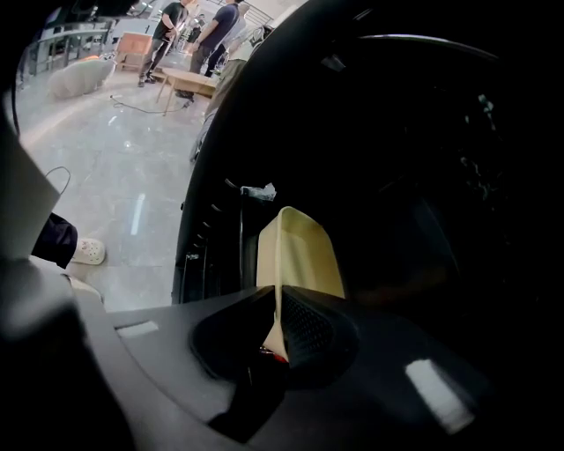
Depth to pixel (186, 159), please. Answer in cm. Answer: 89.8
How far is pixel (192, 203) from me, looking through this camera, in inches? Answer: 8.7
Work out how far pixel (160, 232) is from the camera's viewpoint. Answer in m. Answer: 0.574
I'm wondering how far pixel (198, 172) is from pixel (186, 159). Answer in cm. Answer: 106.9
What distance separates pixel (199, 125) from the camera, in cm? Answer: 119.3
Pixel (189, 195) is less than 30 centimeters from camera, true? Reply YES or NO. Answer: YES.
